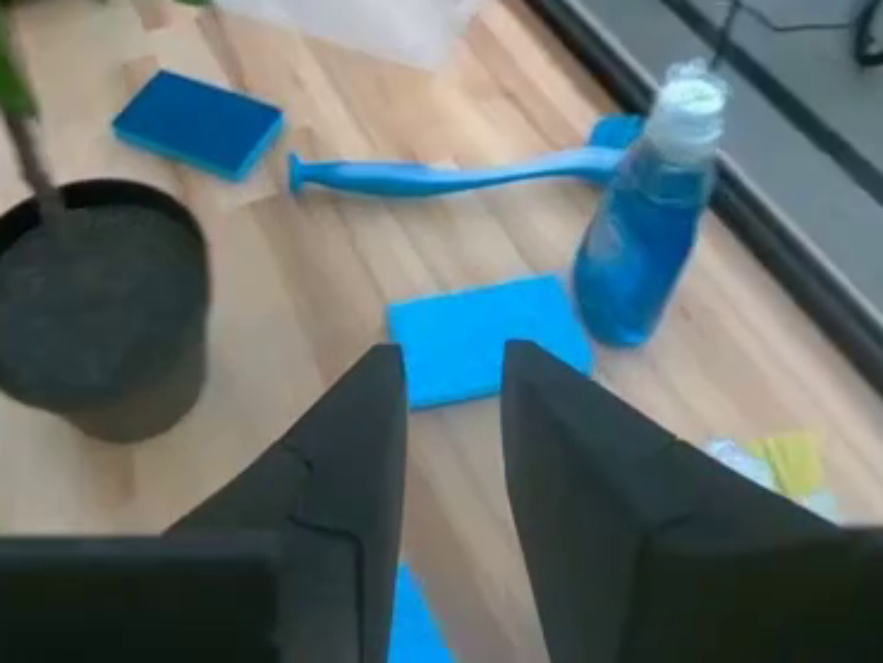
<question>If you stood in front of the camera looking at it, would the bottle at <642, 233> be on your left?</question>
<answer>yes</answer>
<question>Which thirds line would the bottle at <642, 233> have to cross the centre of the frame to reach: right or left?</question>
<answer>left</answer>
